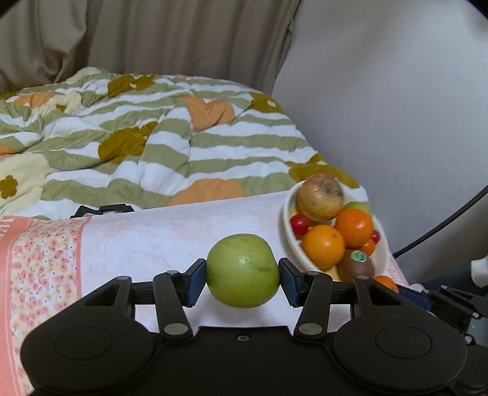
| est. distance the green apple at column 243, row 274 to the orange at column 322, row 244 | 7 in |
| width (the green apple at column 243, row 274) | 2 in |
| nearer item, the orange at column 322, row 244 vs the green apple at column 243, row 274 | The green apple |
